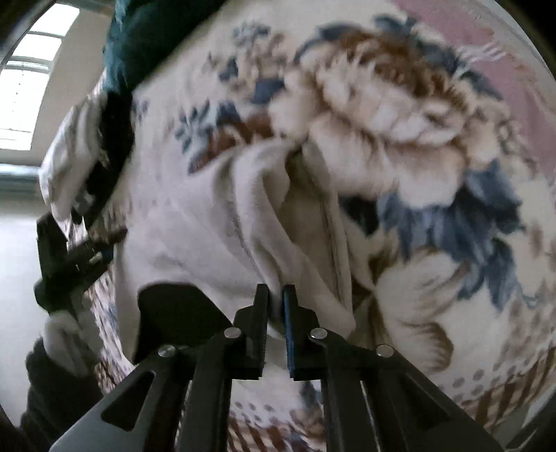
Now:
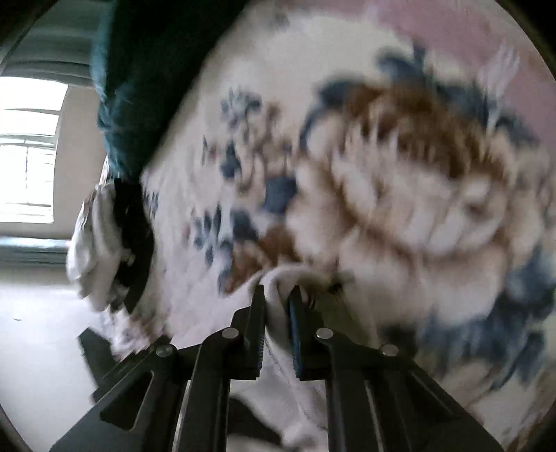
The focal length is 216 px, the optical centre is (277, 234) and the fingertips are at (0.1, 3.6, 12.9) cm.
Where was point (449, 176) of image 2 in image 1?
[414, 94]
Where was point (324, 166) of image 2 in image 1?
[310, 73]
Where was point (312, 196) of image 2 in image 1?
[295, 91]
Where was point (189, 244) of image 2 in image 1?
[170, 137]
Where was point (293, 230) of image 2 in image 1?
[272, 113]
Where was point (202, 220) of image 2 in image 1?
[188, 115]
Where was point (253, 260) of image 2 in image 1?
[230, 140]
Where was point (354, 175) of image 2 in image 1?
[334, 80]
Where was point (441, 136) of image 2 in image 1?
[411, 69]
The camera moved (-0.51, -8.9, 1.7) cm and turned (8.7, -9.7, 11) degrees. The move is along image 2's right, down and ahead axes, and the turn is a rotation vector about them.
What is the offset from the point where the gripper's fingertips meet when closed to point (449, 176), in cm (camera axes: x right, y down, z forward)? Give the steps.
Match in image 1: (414, 94)
Lens distortion: too large to triangulate
Estimated depth ≈ 11.6 cm
Right of the camera ≈ 12.7 cm
Down from the camera ≈ -4.3 cm
Offset = (right, down, depth) - fingertips = (12.7, -4.3, 11.6) - (0.1, 3.6, 12.9) = (12.6, -7.9, -1.3) cm
Would the fingertips close on that exact spot? no
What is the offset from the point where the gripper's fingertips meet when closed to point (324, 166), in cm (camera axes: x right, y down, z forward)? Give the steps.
Match in image 1: (310, 73)
Lens distortion: too large to triangulate
Estimated depth ≈ 18.3 cm
Right of the camera ≈ 4.2 cm
Down from the camera ≈ -6.1 cm
Offset = (right, down, depth) - fingertips = (4.2, -6.1, 18.3) - (0.1, 3.6, 12.9) = (4.1, -9.7, 5.4) cm
Would the fingertips close on that exact spot? no
